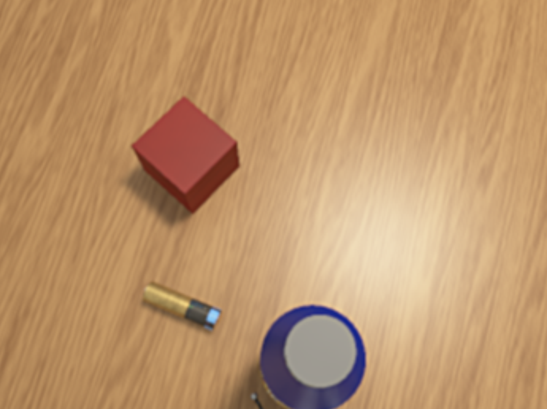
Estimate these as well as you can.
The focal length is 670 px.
Which is further into the scene, the battery at 181,305 or the bottle at 313,359?
the battery
Give me the range from the camera to the cube at 187,154. In cm, please.
approximately 42.1 centimeters
Using depth, how far is the cube at 187,154 from the battery at 181,305? In cm, please.
approximately 9.6 centimeters
what's the real distance the bottle at 313,359 to the spot at 162,53
In cm, please.
approximately 29.5 centimeters
How far is the spot at 162,53 from me, looking through this camera? In cm, please.
approximately 49.5 centimeters
